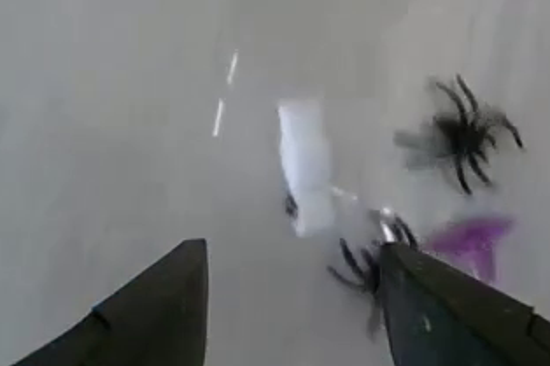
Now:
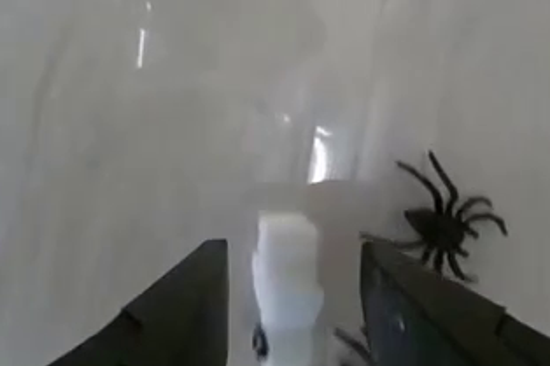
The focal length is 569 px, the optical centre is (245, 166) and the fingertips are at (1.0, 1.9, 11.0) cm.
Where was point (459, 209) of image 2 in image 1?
[481, 125]
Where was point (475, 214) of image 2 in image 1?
[493, 123]
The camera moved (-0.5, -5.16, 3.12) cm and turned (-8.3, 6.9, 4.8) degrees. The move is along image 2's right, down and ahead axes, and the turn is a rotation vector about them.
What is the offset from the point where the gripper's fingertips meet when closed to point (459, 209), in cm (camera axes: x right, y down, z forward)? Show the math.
Same point in image 1: (481, 125)
Lens distortion: small
Without the rotation = (481, 125) rotated by (8.3, -6.9, -4.8) degrees = (401, 27)
Parallax in y = 27 - 209 = -182 px
Pixels from centre = 27 - 166 = -139 px
Depth = (focal length * move down - pixels from centre * move ahead) / parallax = (569 * (-5.16) - (-139) * 3.12) / (-182) = (-2936.04 - (-433.68)) / (-182) = -2502.36 / (-182) = 13.7 cm
Right of the camera = (x - centre x) * depth / focal length = (459 - 245) * 13.7 / 569 = 5.2 cm
Down from the camera = (y - centre y) * depth / focal length = (209 - 166) * 13.7 / 569 = 1.0 cm
From the fingertips = (right, down, depth) - fingertips = (5.2, 1.0, 13.7) - (1.0, 1.9, 11.0) = (4.2, -0.9, 2.7) cm
Between the fingers? no
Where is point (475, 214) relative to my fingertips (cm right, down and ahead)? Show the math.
Same point in image 1: (493, 123)
Lens distortion: small
Without the rotation = (493, 123) rotated by (8.3, -6.9, -4.8) degrees = (412, 25)
Parallax in y = 25 - 214 = -189 px
Pixels from centre = 25 - 166 = -141 px
Depth = (focal length * move down - pixels from centre * move ahead) / parallax = (569 * (-5.16) - (-141) * 3.12) / (-189) = (-2936.04 - (-439.92)) / (-189) = -2496.12 / (-189) = 13.2 cm
Right of the camera = (x - centre x) * depth / focal length = (475 - 245) * 13.2 / 569 = 5.3 cm
Down from the camera = (y - centre y) * depth / focal length = (214 - 166) * 13.2 / 569 = 1.1 cm
From the fingertips = (right, down, depth) - fingertips = (5.3, 1.1, 13.2) - (1.0, 1.9, 11.0) = (4.3, -0.8, 2.2) cm
Between the fingers? no
